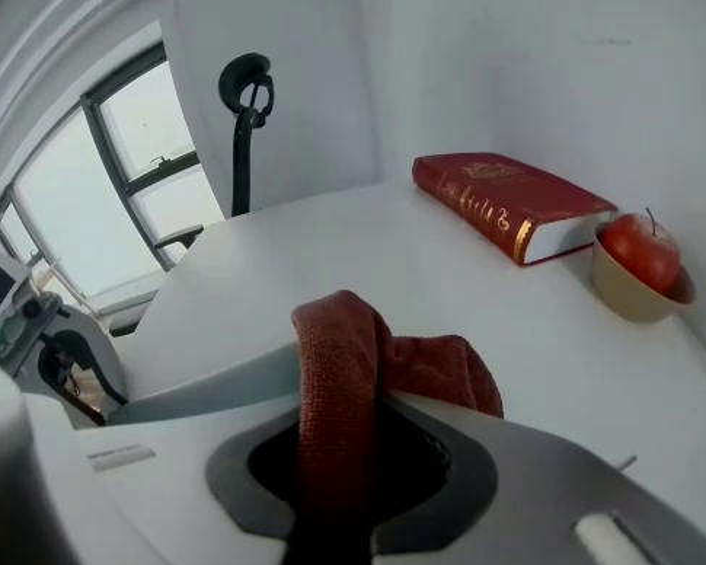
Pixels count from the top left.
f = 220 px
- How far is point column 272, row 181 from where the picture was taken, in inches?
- 51.4 inches
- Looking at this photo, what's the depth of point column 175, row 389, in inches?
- 5.4 inches
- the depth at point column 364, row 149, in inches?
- 49.2 inches
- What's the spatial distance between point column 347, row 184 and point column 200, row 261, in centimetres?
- 126.2 centimetres
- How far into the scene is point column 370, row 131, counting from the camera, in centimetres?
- 118.5 centimetres
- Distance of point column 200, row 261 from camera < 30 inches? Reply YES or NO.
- YES
